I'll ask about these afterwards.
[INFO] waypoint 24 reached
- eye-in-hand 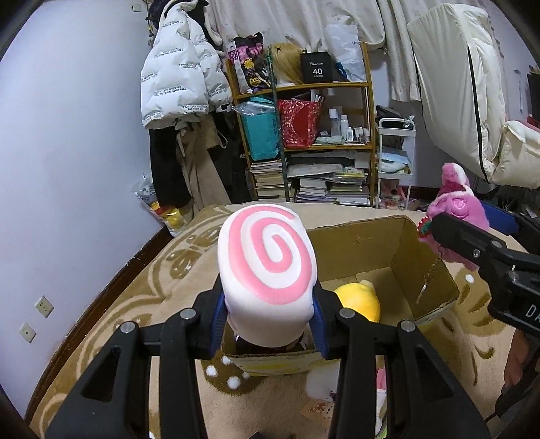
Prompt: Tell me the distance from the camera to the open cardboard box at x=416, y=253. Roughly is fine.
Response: 0.22 m

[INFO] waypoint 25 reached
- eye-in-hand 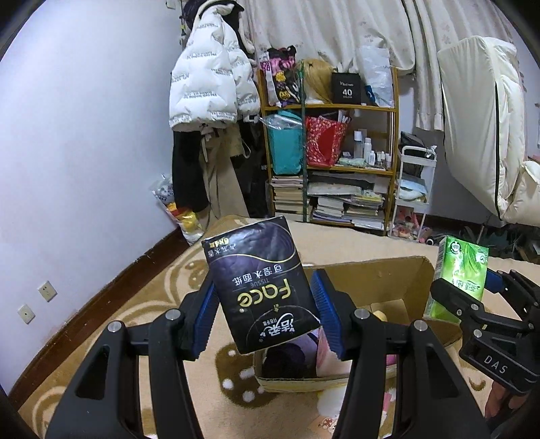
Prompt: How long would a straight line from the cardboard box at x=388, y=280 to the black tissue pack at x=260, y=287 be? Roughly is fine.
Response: 0.26 m

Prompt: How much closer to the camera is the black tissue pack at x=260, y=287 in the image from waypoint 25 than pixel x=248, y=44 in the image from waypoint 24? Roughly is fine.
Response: 0.64 m

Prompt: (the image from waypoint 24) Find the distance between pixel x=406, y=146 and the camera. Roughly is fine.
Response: 1.02 m

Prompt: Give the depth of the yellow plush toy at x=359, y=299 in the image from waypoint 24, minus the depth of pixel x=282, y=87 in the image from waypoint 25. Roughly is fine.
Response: -0.65 m

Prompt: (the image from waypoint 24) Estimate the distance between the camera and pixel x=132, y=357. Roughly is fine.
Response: 0.05 m

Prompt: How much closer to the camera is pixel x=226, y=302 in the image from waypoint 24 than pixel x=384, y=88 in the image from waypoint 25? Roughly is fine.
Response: 0.63 m

